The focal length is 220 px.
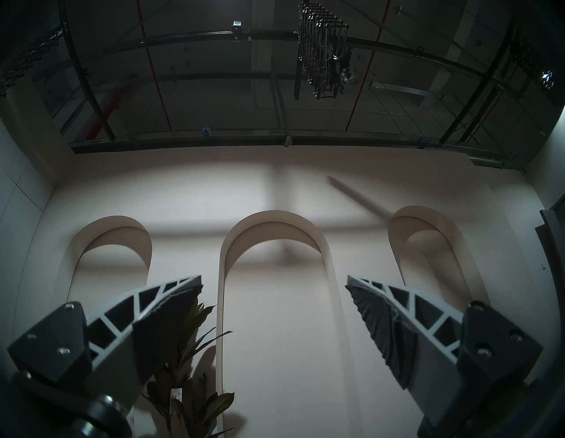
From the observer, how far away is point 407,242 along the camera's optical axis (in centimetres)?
186.8

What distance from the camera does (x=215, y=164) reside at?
1.971 m

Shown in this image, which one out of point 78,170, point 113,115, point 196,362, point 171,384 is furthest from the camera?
point 113,115

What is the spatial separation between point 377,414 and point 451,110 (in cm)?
527.0

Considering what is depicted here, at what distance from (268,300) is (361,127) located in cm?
398.0

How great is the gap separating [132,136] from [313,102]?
305.5 centimetres

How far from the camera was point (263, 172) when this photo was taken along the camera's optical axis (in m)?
1.948

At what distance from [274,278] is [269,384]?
70.4cm

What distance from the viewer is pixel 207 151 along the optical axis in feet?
6.772

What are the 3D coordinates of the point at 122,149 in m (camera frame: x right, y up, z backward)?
(-1.622, 0.708, -2.030)

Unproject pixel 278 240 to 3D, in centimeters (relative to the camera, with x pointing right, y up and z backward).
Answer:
(0.3, -19.0, -180.0)

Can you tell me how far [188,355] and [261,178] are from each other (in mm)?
1425

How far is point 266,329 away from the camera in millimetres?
1423

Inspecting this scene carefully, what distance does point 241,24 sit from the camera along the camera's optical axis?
1.198 metres

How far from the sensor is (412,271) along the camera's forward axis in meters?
1.714

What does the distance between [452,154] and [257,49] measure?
305.3 cm

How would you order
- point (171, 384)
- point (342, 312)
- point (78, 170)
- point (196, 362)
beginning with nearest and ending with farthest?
point (171, 384)
point (196, 362)
point (342, 312)
point (78, 170)

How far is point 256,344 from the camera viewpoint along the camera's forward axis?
4.493 feet

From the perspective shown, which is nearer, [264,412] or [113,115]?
[264,412]

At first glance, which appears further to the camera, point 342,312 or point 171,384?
point 342,312

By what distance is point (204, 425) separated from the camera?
0.889m

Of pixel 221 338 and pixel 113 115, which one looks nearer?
pixel 221 338

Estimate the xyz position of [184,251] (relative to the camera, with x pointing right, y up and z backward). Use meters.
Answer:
(-0.667, -0.240, -1.485)
